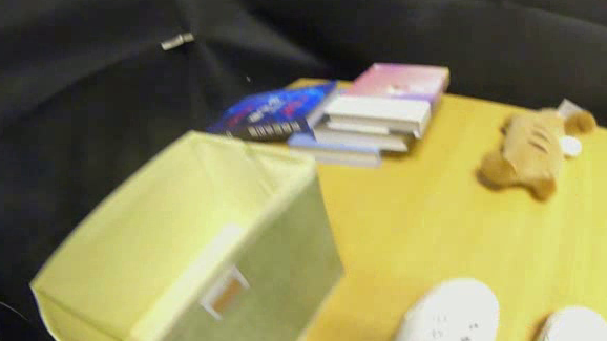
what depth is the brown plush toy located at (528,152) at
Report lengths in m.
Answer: 0.402
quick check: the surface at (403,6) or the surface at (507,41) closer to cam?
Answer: surface at (507,41)
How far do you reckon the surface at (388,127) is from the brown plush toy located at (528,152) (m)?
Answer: 0.209
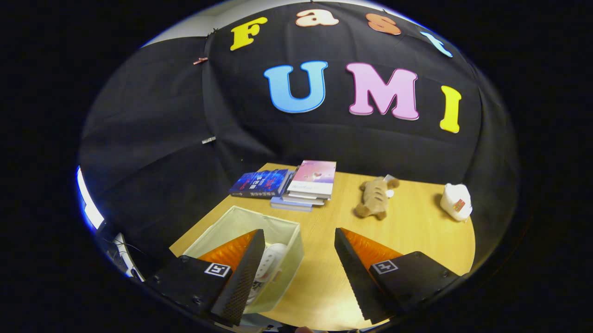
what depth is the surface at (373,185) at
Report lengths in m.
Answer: 0.554
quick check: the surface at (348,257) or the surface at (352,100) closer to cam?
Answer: surface at (348,257)
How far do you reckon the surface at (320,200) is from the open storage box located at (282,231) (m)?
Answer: 0.234
